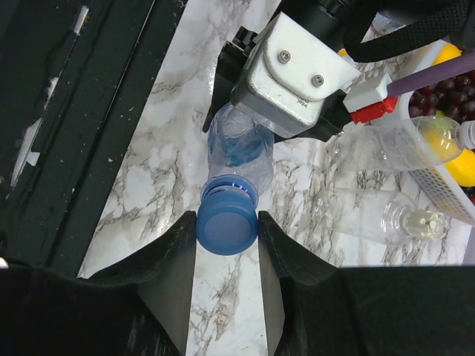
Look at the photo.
### To slide the bottle at (387, 218) away from the centre of the photo, which side of it should you push on, right or left?
[A] right [B] left
B

### If this photo were rotated 360 degrees, which side would the bottle at (387, 218) be on, right or left?
[A] right [B] left
A

### If the camera were focused on the plain blue cap at (226, 222), would switching to the bottle at (387, 218) mean focusing farther away?
[A] yes [B] no
A

### Suppose you list the objects from nearest to farthest relative to the camera. Is the plain blue cap at (226, 222) listed later than the bottle at (387, 218)?
[A] yes [B] no
B

